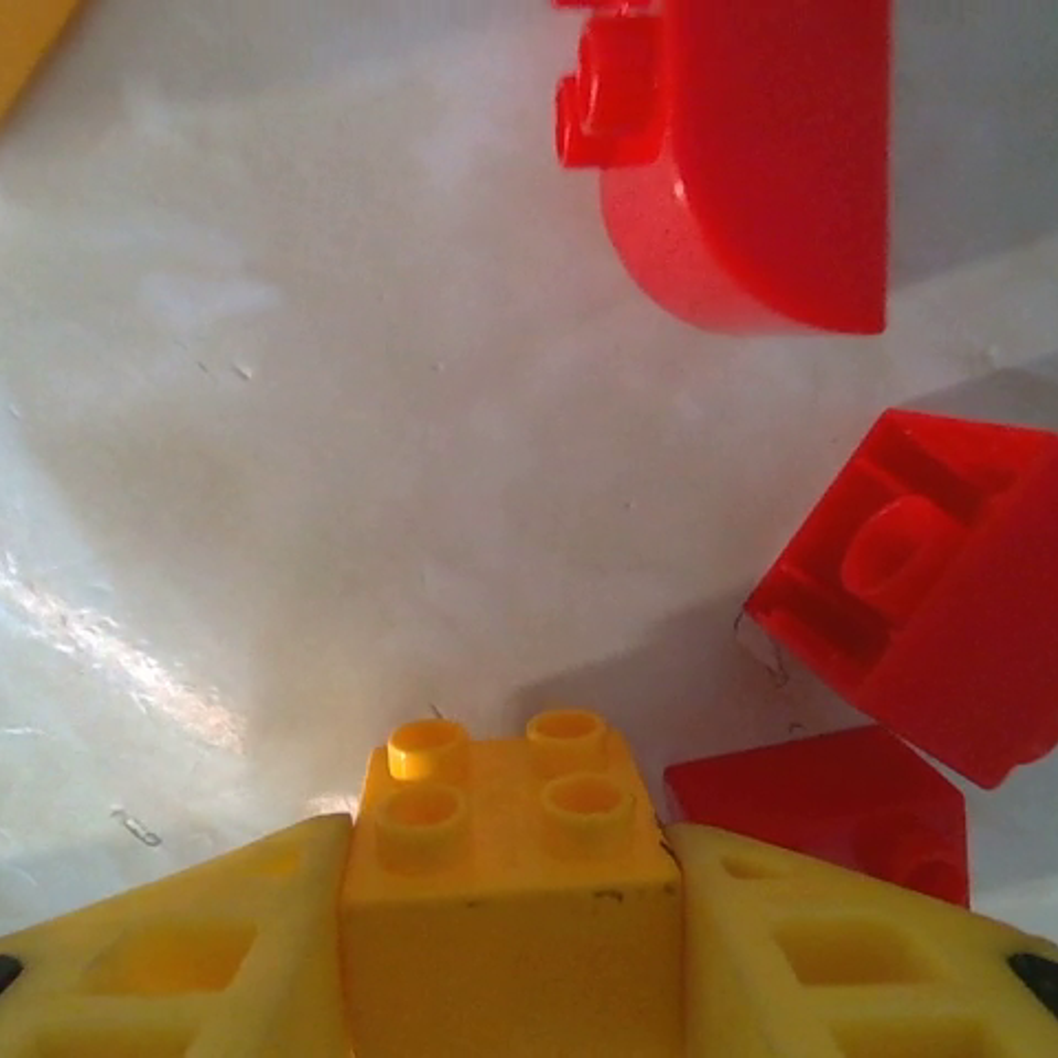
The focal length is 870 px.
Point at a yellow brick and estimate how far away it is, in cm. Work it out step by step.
Pixel: (508, 849)
Edges: (342, 884), (682, 884)
Size in pixels = 682 - 342 = 340 px
Physical size: about 3.1 cm
Distance from the camera = focal length * physical size / size in pixels = 870 * 3.1 / 340 = 7.9 cm
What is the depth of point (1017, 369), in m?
0.110
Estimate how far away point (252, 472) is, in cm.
10.4
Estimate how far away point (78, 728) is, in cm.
10.9
